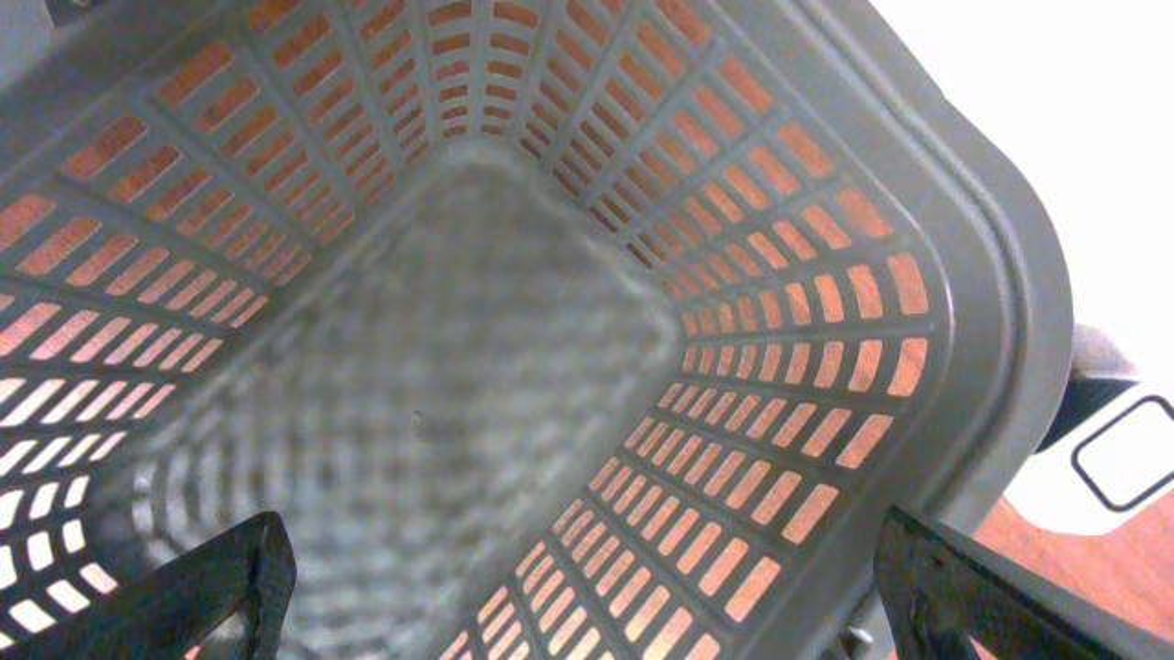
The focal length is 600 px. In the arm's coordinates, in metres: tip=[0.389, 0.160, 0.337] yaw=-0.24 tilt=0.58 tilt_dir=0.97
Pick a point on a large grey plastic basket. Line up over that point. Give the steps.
Large grey plastic basket: at (356, 329)
Where the gripper would land: (481, 416)
Gap right in the image: about -0.082 m
Gap up in the image: about 0.057 m
Image right, in the arm's axes = (cos(yaw), sin(yaw)) = (cos(-0.24), sin(-0.24)) = (0.971, -0.238)
Image up, in the arm's axes = (-sin(yaw), cos(yaw)) = (0.238, 0.971)
Move = gap right * image right + gap up * image up = -0.082 * (0.971, -0.238) + 0.057 * (0.238, 0.971) = (-0.066, 0.075) m
Target = tip + move = (0.389, 0.160) + (-0.066, 0.075) = (0.323, 0.235) m
Length of the move = sqrt((-0.066)^2 + 0.075^2) = 0.100 m
Lined up before the move (within 0.02 m)? 0.100 >= 0.02, so no
